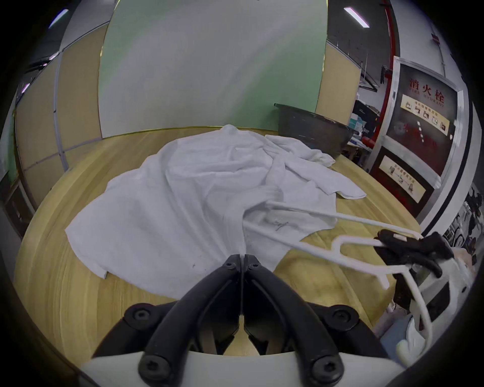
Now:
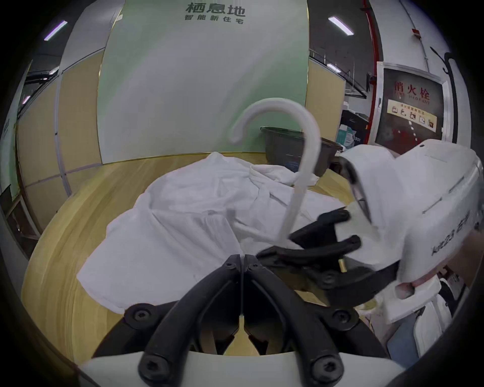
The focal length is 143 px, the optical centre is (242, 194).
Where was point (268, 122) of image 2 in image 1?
[281, 100]
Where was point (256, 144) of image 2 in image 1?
[268, 121]
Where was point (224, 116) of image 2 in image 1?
[235, 89]
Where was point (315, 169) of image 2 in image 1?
[330, 150]
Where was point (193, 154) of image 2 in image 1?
[200, 127]
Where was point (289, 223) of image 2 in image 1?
moved
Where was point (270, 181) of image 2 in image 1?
[285, 153]
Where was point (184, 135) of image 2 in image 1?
[191, 107]
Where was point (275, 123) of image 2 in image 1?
[288, 102]
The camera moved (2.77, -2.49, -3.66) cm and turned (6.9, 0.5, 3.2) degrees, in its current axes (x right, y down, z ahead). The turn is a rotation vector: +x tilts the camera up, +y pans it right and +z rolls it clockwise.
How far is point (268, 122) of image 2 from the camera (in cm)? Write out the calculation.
Match in image 1: (281, 100)
Lens distortion: too large to triangulate
Depth by eye: about 69.6 cm
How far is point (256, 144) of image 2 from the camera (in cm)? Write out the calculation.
Match in image 1: (268, 121)
Lens distortion: too large to triangulate
Depth by eye: about 74.0 cm
